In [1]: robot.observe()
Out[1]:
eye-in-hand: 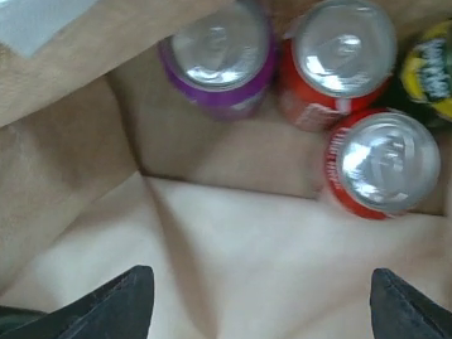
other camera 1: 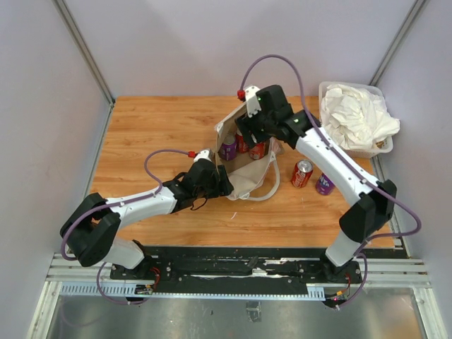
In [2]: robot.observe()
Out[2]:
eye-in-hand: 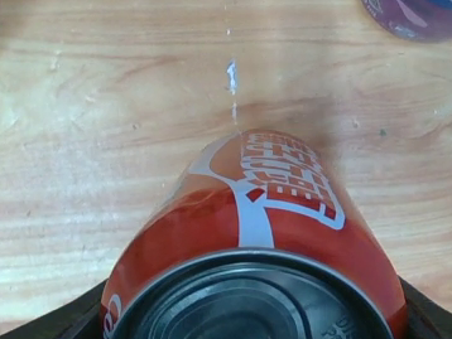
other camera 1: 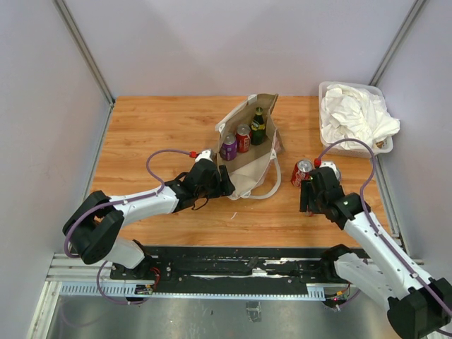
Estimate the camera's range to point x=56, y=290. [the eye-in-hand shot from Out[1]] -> 12.3 inches
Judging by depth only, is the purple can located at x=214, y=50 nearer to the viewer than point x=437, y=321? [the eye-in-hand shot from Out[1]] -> No
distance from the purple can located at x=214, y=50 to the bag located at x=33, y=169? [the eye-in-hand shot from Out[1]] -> 4.3 inches
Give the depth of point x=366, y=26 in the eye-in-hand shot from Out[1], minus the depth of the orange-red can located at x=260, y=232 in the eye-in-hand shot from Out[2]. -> 6.9 inches
